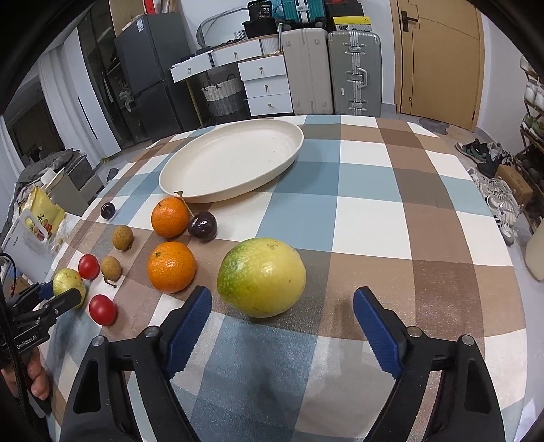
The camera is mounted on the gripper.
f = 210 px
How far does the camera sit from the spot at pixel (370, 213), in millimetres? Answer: That's 217 mm.
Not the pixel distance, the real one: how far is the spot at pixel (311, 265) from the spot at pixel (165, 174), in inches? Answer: approx 11.3 in
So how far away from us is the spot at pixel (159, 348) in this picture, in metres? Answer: Maybe 0.062 m.
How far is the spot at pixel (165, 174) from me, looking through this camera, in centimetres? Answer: About 30.5 cm from the camera.
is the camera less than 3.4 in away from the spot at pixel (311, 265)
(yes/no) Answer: No
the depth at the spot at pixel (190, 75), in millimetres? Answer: It's 1614 mm away.
